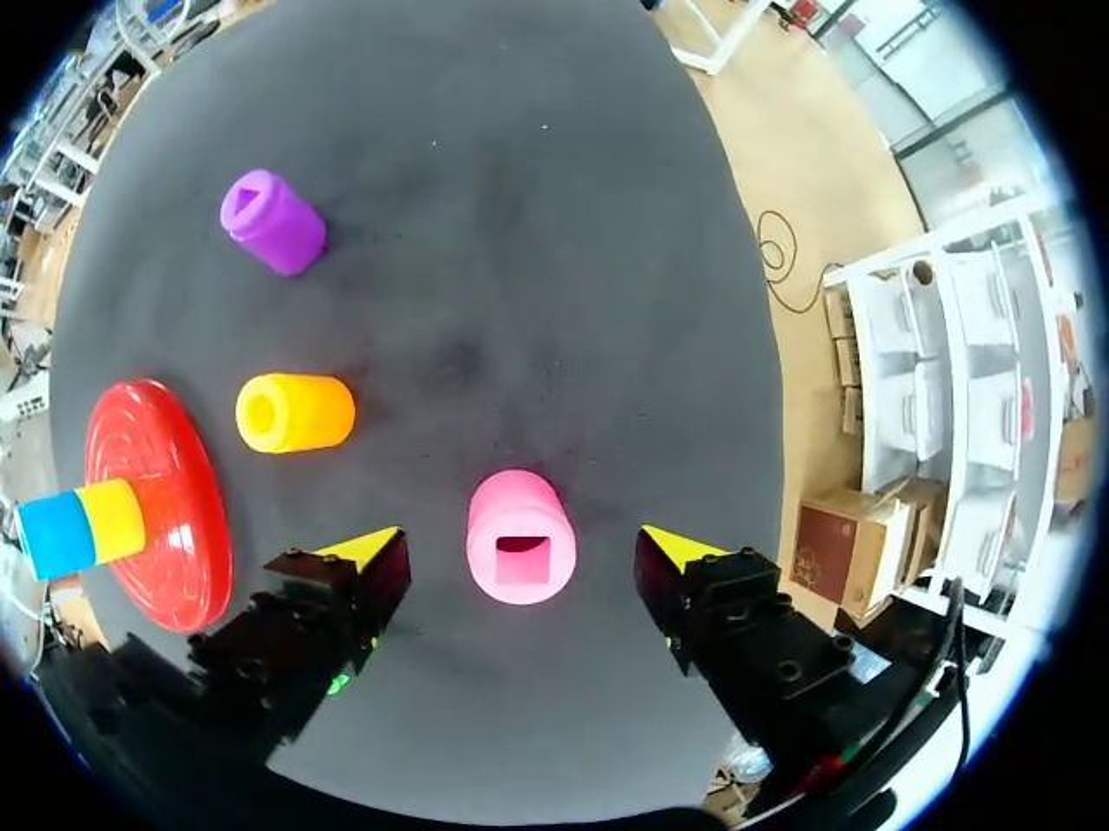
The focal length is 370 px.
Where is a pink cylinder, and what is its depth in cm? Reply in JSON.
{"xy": [515, 516], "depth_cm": 10.3}
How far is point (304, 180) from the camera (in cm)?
15.1
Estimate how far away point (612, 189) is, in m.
0.163
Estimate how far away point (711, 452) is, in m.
0.167
